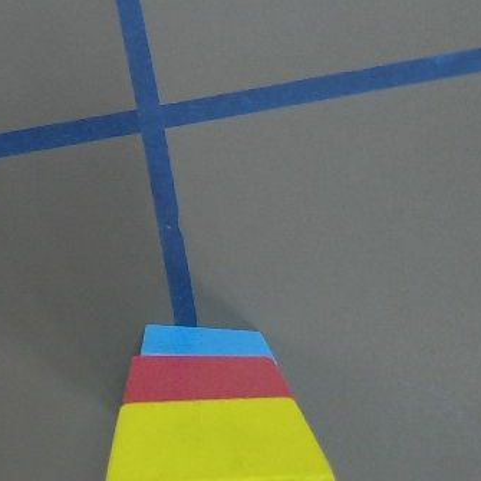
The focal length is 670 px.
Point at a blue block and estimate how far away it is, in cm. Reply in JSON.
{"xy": [164, 341], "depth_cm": 26.3}
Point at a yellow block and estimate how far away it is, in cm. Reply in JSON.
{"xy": [217, 474], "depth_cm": 15.6}
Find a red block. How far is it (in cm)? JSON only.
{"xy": [157, 384], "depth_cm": 21.0}
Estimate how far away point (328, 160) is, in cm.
28.6
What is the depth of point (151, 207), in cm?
28.6
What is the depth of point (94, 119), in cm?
28.3
